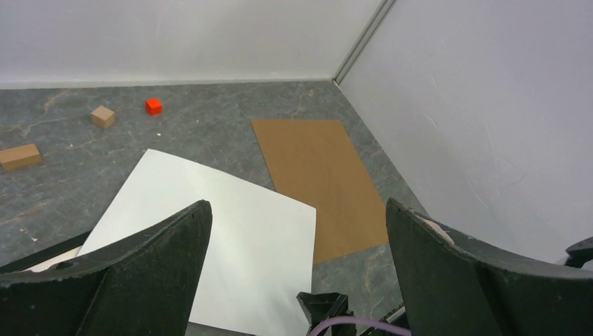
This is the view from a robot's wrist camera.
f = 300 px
Say whether the surface at (323, 295) sits closer to the lens than the surface at (557, 201) does.
yes
Which of the surface at (238, 252) and the surface at (187, 77) is at the greater distance from the camera?
The surface at (187, 77) sits farther back.
Could you tell me how far apart the surface at (187, 77) and the surface at (323, 295) really are?
Somewhere around 62.8 cm.
please estimate depth for the surface at (261, 218)
It's 64.8 cm away.
I want to know how far the surface at (52, 46) is from the camera.
Estimated at 58.1 cm.
